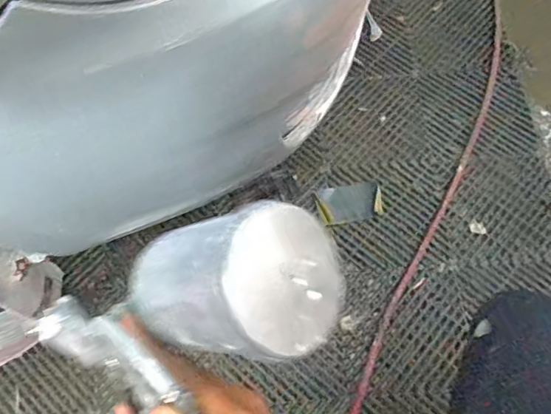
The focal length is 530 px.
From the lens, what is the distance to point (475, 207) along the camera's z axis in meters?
0.951

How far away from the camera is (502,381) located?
0.826 metres

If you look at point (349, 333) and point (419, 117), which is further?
point (419, 117)

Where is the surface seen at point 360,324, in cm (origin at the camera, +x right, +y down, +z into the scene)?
(14.1, 19.5, 87.5)

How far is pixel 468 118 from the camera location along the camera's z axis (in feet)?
3.309

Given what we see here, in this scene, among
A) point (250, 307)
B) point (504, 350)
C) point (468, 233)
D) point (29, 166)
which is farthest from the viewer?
point (468, 233)

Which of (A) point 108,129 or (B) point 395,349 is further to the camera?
(B) point 395,349

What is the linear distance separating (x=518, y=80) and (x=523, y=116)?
0.086m

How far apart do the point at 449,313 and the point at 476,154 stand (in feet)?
1.003

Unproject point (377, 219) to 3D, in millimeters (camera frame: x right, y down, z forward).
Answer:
(181, 22, 940)

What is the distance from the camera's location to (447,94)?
103.7 cm

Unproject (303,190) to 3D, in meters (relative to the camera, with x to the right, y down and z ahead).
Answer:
(0.052, -0.031, 0.970)

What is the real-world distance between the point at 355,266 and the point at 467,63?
18.94 inches

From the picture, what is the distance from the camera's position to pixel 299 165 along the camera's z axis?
3.253 ft

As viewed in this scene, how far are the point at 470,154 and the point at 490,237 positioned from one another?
161 mm

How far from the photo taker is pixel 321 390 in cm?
83.3

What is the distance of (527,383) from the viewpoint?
823 millimetres

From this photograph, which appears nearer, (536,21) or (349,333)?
(349,333)

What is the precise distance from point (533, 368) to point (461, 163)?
373 mm

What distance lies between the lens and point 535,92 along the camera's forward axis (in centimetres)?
106.8

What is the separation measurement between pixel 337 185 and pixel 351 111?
0.526 feet

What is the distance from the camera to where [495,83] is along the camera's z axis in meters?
1.035

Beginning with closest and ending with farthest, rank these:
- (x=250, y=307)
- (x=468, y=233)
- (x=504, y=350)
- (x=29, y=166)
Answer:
(x=250, y=307) < (x=29, y=166) < (x=504, y=350) < (x=468, y=233)
